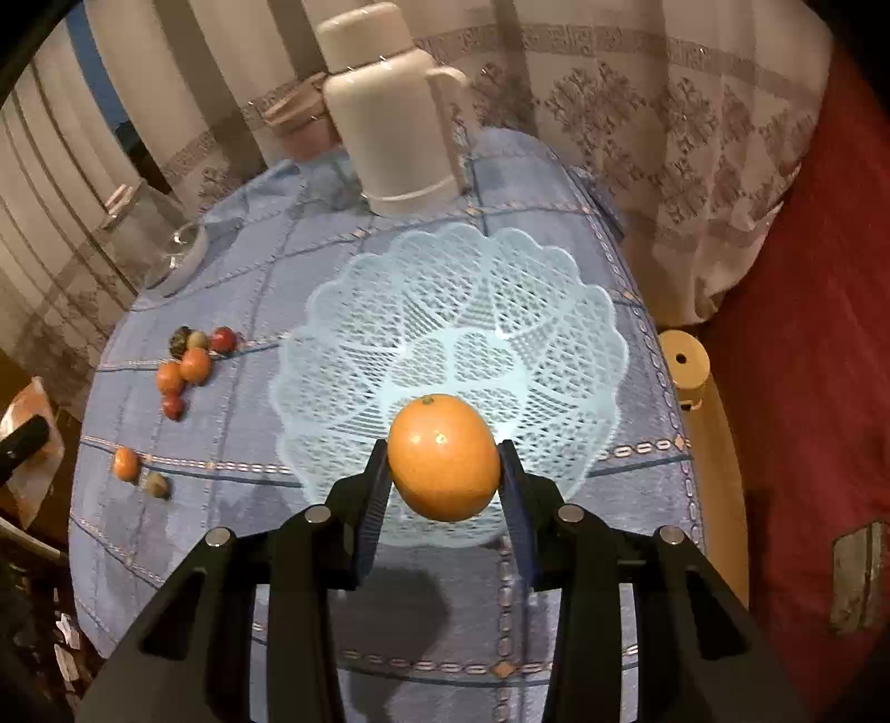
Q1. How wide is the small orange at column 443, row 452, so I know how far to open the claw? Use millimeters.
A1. About 34 millimeters

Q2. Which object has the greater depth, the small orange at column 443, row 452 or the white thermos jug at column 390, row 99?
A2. The white thermos jug

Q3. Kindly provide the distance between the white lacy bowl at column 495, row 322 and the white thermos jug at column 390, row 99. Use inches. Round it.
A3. About 9 inches

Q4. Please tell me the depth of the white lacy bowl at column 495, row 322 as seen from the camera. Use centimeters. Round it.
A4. About 26 centimeters

